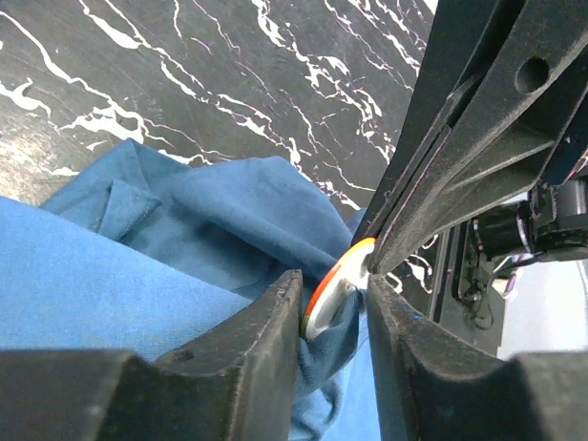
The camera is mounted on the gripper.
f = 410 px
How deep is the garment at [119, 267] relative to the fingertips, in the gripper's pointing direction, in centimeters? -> 0.6 cm
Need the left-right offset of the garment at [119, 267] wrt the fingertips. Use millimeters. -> Left by 80 mm
